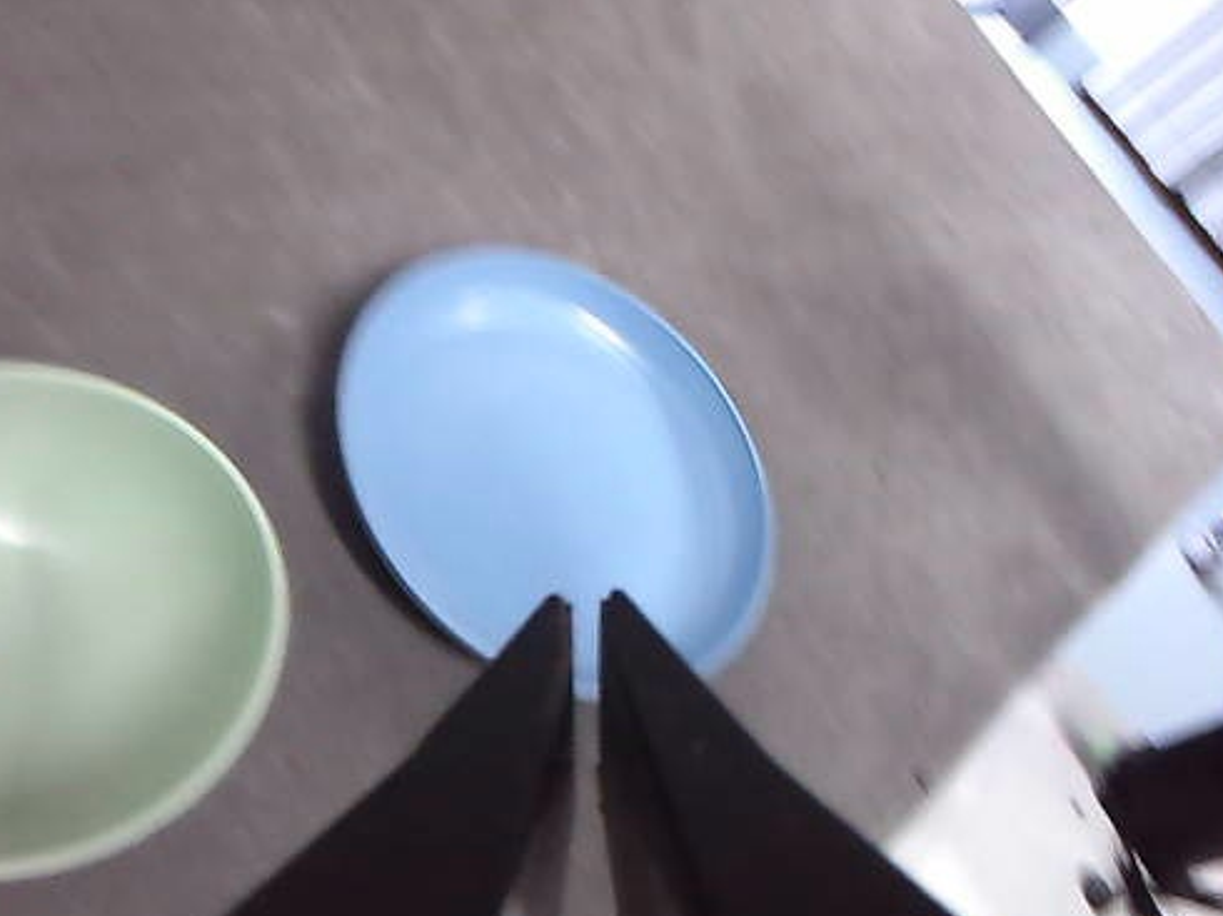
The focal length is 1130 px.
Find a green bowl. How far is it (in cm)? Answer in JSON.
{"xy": [6, 615], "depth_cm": 33.5}
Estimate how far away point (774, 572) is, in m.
0.53
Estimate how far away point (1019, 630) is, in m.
0.60
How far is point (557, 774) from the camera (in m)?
0.10
